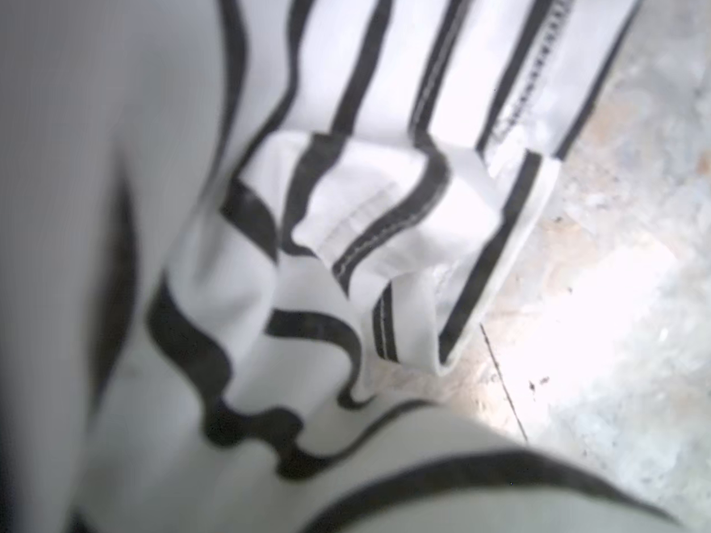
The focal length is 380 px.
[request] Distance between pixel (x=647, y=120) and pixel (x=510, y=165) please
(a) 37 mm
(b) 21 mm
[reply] a
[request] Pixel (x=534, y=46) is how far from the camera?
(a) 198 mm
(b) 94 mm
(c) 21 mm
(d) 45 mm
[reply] b
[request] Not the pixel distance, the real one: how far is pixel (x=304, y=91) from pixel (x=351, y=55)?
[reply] 14 mm
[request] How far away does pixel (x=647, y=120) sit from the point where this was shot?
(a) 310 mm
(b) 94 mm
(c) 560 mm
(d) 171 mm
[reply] b
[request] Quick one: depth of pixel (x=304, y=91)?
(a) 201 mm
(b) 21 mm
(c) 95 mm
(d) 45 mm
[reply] c
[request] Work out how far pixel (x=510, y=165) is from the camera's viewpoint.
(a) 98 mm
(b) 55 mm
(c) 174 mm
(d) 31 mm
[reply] a
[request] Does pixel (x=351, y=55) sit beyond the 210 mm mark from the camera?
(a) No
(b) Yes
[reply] a
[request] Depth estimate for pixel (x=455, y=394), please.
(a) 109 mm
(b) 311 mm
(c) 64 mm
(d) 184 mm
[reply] a
